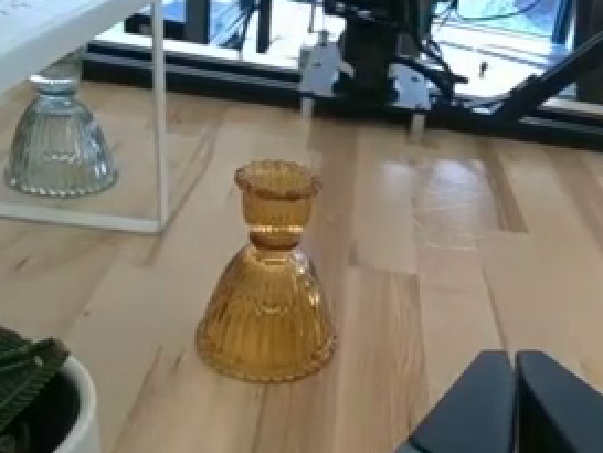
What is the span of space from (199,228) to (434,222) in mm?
168

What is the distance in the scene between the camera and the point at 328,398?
34.5cm

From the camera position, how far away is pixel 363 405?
34.1 cm

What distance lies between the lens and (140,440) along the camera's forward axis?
1.033ft

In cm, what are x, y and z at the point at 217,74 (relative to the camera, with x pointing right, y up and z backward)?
(-7.8, 15.0, -74.7)

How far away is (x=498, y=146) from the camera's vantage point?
27.58 inches

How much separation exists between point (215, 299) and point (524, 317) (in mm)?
185

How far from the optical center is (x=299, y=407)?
0.338 metres

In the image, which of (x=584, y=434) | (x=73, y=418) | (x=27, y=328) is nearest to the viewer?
(x=584, y=434)

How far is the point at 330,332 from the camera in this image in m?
0.379

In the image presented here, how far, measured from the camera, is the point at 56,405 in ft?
0.756

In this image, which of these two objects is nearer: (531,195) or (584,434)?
(584,434)

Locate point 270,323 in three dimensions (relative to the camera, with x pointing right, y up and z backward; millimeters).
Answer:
(-13, -47, -355)

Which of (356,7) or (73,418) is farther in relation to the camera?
(356,7)

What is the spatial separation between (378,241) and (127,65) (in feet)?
1.201

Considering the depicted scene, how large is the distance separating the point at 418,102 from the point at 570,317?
34.4cm

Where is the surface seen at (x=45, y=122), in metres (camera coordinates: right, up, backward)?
(-0.163, 0.067, -0.518)

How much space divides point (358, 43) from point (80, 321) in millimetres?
416

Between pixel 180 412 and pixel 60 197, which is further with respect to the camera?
pixel 60 197

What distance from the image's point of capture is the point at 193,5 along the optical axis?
2036 millimetres

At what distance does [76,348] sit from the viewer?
369 millimetres

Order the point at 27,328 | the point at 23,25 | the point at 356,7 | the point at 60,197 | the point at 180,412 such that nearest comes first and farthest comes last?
the point at 23,25 → the point at 180,412 → the point at 27,328 → the point at 60,197 → the point at 356,7

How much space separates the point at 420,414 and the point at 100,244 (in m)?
0.228
